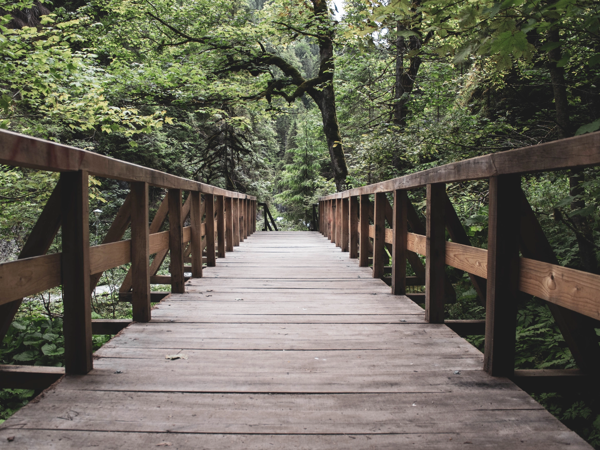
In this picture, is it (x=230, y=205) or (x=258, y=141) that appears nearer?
(x=230, y=205)

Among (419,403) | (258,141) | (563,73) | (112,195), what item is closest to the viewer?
(419,403)

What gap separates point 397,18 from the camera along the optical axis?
8.44ft

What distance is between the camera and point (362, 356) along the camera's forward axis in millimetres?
2056

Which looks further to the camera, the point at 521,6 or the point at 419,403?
the point at 521,6

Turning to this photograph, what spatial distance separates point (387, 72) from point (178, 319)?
32.9 ft

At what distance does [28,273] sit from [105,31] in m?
12.6

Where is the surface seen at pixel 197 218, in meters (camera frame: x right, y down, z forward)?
(-1.05, -0.06, 3.94)

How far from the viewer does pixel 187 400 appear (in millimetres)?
1571

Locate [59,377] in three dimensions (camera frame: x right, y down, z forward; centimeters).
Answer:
(-111, 71, 177)

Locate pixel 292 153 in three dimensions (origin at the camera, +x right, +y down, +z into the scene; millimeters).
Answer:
(-470, -4199, 22761)

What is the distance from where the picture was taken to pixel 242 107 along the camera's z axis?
1331 cm

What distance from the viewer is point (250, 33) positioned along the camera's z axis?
1087cm

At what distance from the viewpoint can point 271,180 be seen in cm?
1985

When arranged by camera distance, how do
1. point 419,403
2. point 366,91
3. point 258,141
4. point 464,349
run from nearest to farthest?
point 419,403, point 464,349, point 366,91, point 258,141

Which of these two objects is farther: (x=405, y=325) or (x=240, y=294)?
(x=240, y=294)

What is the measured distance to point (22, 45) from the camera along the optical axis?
4117 mm

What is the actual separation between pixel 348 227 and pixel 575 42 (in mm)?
3953

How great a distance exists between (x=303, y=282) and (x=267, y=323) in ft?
4.60

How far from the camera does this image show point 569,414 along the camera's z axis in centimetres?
243

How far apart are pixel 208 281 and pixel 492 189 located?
2.94m

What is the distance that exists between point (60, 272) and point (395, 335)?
72.9 inches

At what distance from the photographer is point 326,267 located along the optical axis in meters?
4.90
